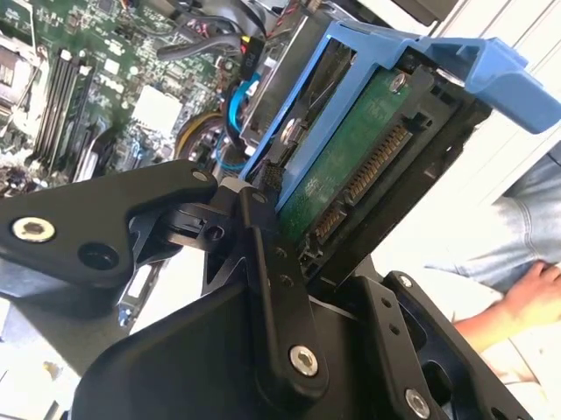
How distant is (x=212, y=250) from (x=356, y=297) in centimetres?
4.8

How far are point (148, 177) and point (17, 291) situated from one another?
0.04 m

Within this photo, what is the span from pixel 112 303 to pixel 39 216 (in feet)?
0.07

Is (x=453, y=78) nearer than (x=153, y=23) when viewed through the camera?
Yes

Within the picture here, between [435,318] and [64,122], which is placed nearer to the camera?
[435,318]

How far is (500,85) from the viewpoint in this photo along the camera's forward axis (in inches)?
2.81

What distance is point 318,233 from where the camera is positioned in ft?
0.36

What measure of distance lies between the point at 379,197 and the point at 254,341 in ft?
0.17

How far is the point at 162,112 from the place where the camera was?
15.30 inches

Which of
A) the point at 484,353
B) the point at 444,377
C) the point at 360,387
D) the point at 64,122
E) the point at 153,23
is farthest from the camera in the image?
the point at 484,353

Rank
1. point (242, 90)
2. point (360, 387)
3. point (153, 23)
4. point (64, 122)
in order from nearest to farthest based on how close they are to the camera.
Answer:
point (360, 387), point (242, 90), point (153, 23), point (64, 122)

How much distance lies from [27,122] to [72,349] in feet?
1.44

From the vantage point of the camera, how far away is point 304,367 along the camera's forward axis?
63mm

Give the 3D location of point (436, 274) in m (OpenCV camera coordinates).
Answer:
(0.347, 0.143, 0.761)

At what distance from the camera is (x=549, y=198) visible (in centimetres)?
71.4

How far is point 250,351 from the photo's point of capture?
0.07 meters

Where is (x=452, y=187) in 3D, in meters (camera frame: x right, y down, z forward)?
(0.239, -0.030, 0.475)

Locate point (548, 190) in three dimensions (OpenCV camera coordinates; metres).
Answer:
(0.563, -0.041, 0.719)

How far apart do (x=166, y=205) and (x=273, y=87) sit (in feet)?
0.61

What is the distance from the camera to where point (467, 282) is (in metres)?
0.75

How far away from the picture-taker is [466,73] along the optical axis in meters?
0.08

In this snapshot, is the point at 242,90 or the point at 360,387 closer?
the point at 360,387

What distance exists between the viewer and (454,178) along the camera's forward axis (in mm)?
467
